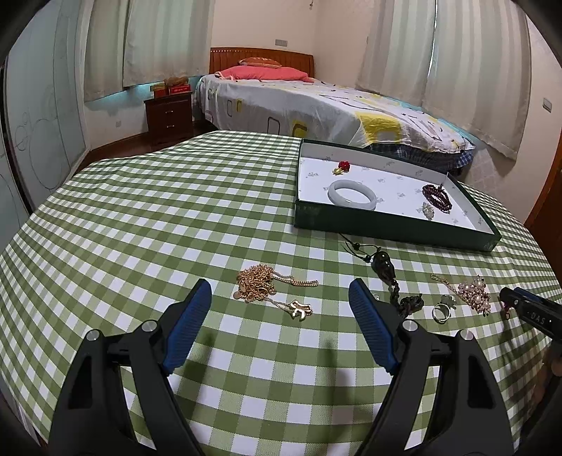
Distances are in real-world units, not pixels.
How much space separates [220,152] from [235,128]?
94.7 cm

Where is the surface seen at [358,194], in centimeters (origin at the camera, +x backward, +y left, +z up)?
(-29.9, -11.2, 4.7)

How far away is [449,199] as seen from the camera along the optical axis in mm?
336

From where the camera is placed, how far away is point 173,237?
207mm

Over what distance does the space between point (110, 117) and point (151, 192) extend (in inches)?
92.20

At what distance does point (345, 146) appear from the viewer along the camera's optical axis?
0.37m

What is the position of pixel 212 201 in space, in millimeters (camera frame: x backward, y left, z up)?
(-260, 86, 31)

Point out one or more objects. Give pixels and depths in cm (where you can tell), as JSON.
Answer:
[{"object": "black corded pendant", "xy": [385, 268], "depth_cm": 18.5}, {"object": "green checked tablecloth", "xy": [158, 218], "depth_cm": 22.8}, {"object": "pearl brooch", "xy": [476, 293]}, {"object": "tangled gold chain", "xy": [260, 286]}, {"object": "bed", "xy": [299, 102], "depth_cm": 67.0}, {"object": "ring", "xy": [441, 311]}]

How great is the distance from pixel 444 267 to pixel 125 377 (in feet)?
1.08

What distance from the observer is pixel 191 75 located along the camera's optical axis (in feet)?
5.56

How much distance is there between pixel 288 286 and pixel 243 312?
4.5cm

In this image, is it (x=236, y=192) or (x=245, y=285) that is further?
(x=236, y=192)

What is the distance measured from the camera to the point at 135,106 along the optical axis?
1.63 meters

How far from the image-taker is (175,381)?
10.5 centimetres

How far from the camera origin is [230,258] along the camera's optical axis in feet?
0.64

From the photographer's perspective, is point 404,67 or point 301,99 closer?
point 301,99

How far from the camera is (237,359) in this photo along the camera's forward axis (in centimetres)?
12.5

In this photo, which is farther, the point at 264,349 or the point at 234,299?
the point at 234,299
